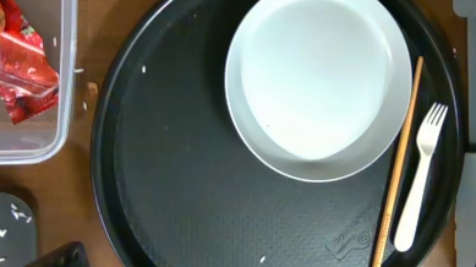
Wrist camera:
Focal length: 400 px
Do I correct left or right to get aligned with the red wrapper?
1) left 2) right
1
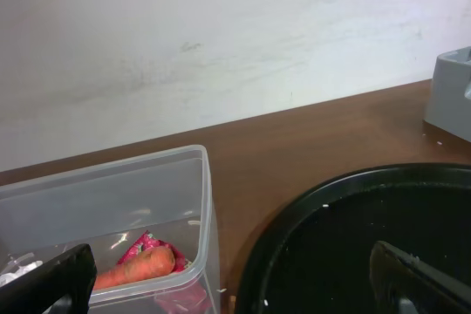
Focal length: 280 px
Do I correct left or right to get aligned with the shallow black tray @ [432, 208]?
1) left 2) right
2
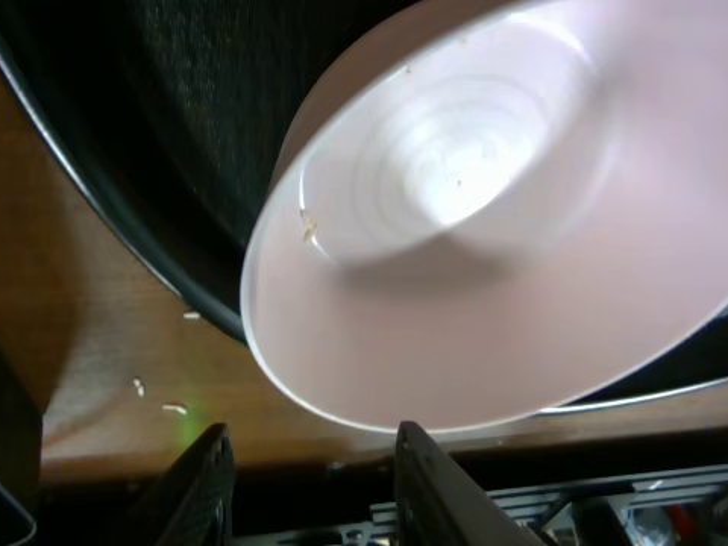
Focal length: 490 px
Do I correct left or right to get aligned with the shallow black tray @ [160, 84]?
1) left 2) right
1
